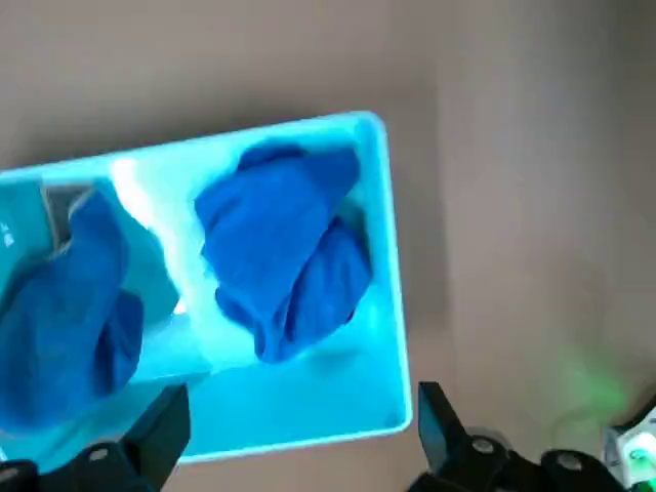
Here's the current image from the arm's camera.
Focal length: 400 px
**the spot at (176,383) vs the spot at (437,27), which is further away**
The spot at (176,383)

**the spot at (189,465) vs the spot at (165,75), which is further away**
The spot at (189,465)

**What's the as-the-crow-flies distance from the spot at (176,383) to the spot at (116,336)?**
100 mm

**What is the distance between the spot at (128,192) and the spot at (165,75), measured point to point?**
102 mm

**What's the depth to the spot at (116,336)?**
323 mm

